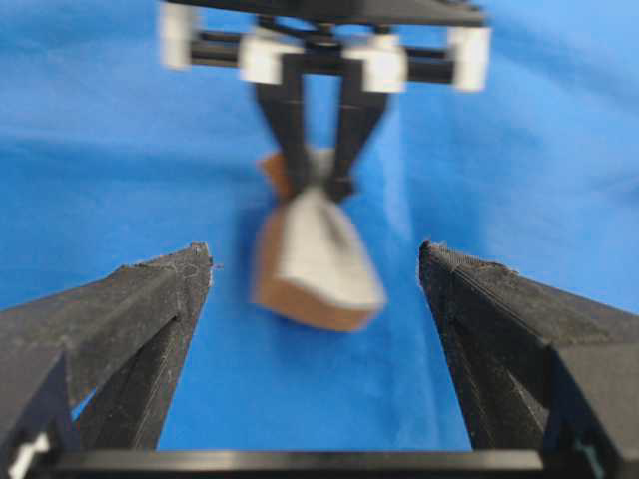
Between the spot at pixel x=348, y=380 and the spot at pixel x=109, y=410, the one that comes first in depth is the spot at pixel x=109, y=410.
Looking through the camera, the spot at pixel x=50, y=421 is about 9.0cm away.
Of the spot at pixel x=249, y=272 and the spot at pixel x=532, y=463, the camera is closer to the spot at pixel x=532, y=463.
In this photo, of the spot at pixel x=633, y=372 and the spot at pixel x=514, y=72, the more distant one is the spot at pixel x=514, y=72.
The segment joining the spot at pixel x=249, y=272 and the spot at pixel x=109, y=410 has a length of 21.5cm.
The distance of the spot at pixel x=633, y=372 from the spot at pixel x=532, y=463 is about 1.9cm.
